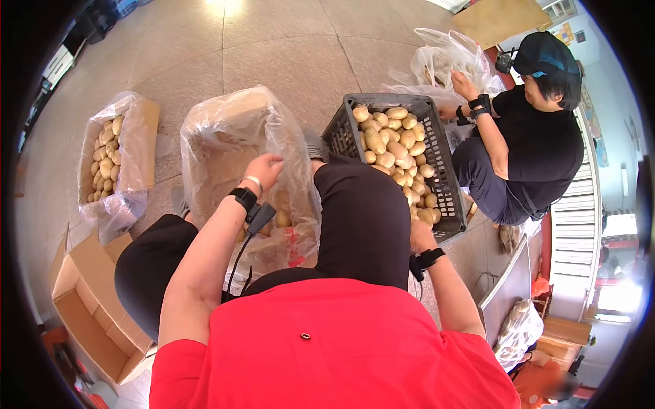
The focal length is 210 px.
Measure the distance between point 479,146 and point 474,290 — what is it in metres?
0.928

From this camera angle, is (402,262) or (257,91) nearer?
(402,262)

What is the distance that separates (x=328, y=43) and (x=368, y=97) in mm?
569

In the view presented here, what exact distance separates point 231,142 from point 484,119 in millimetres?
795

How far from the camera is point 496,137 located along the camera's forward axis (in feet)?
1.390

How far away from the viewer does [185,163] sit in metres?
0.457

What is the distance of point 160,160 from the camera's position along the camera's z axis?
60.3cm

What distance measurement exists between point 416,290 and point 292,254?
62.9 cm

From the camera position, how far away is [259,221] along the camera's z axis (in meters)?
0.384

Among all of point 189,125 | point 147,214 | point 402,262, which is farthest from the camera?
point 147,214

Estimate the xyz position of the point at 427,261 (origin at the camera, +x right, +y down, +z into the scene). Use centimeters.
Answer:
(22.0, 12.3, 44.1)

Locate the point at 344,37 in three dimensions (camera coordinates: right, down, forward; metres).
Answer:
(0.067, -0.907, 0.829)

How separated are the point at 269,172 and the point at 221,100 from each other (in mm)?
360

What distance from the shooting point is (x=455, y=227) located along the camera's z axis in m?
0.617

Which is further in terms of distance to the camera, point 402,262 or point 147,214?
point 147,214

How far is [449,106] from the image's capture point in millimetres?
800

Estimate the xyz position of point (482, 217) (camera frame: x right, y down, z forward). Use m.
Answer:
(0.863, 0.047, 0.985)

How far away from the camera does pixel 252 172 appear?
1.295 feet

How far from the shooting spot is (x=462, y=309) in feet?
1.084

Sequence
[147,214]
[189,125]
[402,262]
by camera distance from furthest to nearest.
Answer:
[147,214]
[189,125]
[402,262]

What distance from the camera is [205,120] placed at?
1.529 ft

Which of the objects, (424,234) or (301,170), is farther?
(301,170)

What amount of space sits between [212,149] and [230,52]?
546 mm
